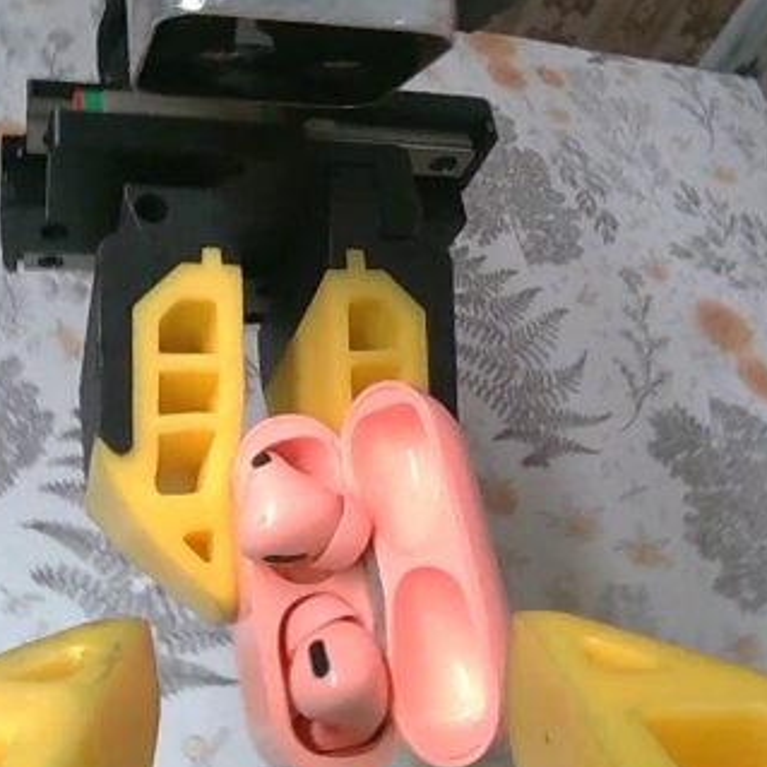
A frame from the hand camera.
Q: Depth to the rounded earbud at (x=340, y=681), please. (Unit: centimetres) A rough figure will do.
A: Around 14 centimetres.
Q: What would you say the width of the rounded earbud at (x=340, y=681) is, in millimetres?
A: It's about 15 millimetres across.
